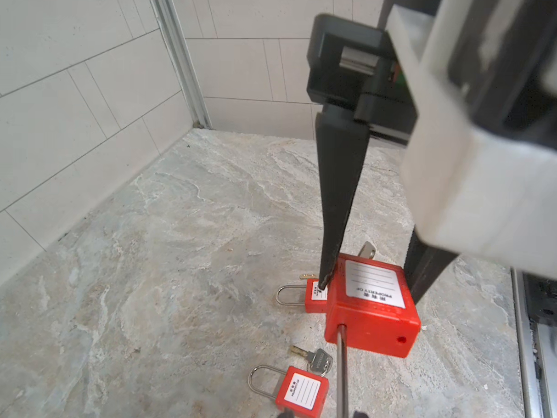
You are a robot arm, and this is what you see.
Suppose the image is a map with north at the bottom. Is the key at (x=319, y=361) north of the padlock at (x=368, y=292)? Yes.
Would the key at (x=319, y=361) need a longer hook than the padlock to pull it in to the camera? Yes.
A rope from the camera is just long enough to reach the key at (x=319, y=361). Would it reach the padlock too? Yes.
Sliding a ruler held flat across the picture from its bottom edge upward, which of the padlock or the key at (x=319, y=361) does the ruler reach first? The key.
